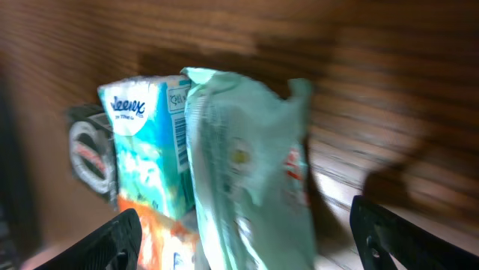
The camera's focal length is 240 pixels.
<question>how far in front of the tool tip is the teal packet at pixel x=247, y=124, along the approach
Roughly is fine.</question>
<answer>2 cm</answer>
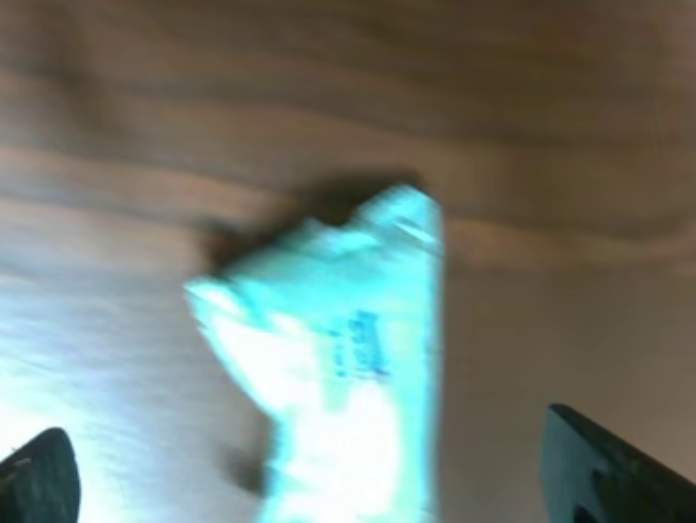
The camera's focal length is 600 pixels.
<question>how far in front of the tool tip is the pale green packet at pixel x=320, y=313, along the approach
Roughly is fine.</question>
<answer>7 cm</answer>
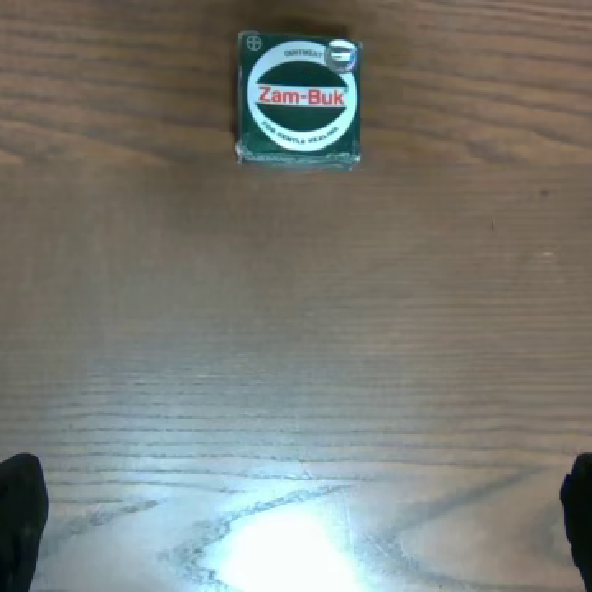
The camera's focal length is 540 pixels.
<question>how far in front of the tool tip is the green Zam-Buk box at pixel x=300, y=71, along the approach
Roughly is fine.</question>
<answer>22 cm</answer>
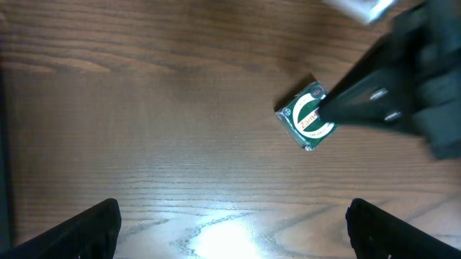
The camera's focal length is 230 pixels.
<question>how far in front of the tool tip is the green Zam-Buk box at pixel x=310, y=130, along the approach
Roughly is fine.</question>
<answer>19 cm</answer>
